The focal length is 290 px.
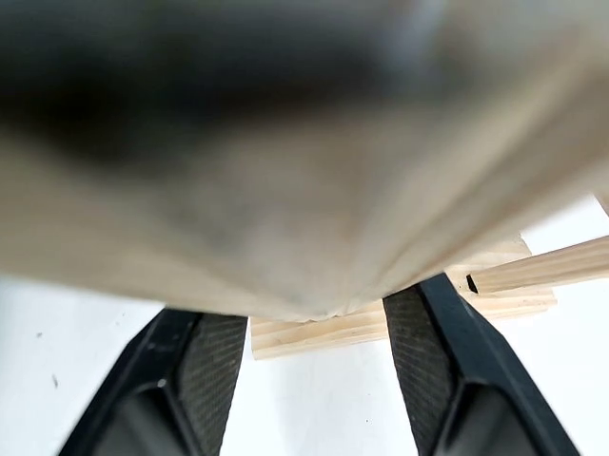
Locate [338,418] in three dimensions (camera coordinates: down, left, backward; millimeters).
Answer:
(121, -18, -194)

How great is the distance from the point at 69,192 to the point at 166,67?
2.5 centimetres

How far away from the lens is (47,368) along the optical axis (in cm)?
19.8

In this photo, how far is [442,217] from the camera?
0.060 m

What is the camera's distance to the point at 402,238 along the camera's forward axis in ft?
0.209

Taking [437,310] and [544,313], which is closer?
[437,310]

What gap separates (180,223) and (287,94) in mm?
32

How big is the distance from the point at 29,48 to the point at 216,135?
0.093ft

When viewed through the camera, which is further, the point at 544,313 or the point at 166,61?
the point at 544,313

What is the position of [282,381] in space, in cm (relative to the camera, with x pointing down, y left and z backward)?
(10.1, 2.0, -20.2)

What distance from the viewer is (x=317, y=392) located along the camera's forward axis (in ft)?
0.655

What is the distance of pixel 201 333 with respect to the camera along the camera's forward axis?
63mm

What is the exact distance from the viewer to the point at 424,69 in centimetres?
4.6

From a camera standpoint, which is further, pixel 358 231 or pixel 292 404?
pixel 292 404

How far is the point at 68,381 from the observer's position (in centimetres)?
19.4

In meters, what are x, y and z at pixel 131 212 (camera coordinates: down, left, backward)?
(-0.005, 0.033, -0.054)

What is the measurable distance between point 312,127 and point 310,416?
0.199 m

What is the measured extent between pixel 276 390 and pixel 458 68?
20.8 cm

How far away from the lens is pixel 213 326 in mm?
69

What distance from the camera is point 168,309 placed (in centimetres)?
6.5

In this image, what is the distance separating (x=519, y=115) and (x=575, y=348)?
0.877ft
